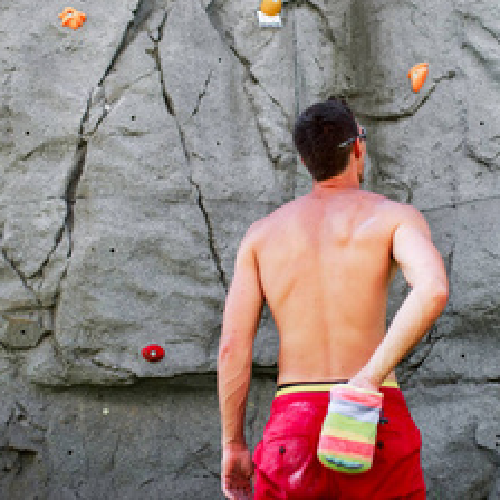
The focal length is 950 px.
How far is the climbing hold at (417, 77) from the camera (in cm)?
414.5
